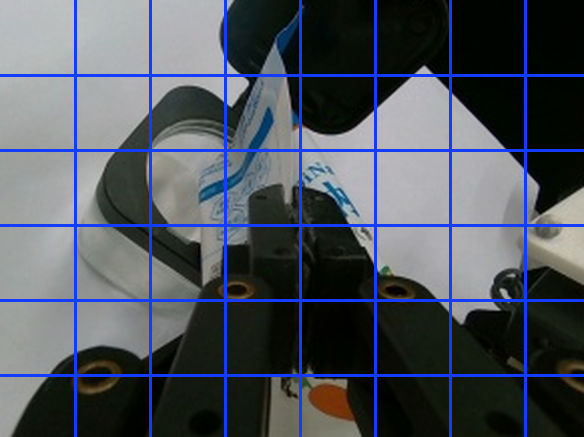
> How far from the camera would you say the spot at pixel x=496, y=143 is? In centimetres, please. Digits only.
48.3
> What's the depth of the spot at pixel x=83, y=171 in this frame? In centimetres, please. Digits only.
22.8
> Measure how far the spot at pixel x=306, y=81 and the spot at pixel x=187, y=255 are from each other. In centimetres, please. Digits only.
9.1
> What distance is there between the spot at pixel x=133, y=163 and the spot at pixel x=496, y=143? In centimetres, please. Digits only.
42.9
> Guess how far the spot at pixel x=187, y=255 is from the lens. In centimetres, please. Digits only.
15.7
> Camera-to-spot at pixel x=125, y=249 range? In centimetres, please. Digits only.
18.4
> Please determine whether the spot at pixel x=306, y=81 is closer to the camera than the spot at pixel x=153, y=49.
Yep.
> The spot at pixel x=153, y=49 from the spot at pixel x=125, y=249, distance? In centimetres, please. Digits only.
16.2
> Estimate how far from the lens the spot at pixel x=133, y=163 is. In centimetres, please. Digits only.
15.8
